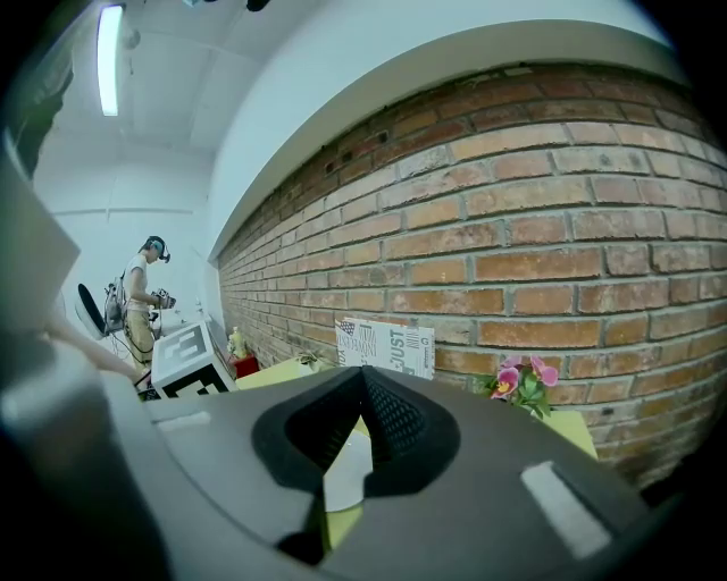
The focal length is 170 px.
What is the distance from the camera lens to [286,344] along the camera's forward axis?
2.349 feet

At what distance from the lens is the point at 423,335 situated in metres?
0.28

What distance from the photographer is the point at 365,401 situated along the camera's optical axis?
9.7 centimetres

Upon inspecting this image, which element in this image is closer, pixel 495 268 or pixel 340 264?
pixel 495 268

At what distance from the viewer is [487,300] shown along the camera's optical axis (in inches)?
10.27

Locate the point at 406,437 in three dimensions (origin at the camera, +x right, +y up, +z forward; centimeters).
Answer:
(1.9, -6.8, 6.2)

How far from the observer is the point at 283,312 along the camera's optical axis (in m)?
0.70

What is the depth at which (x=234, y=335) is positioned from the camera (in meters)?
1.02

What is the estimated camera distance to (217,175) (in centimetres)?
124.7

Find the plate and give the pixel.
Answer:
(344, 469)

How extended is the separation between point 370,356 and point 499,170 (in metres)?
0.45

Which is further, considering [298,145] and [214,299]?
[214,299]

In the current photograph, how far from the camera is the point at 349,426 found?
0.09 meters

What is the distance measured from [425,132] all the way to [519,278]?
0.35 m

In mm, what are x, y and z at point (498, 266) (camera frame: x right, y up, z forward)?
(228, 36, 246)

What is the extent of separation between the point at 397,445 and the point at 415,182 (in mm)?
401

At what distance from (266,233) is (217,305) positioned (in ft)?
6.41

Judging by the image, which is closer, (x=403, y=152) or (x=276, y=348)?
(x=403, y=152)
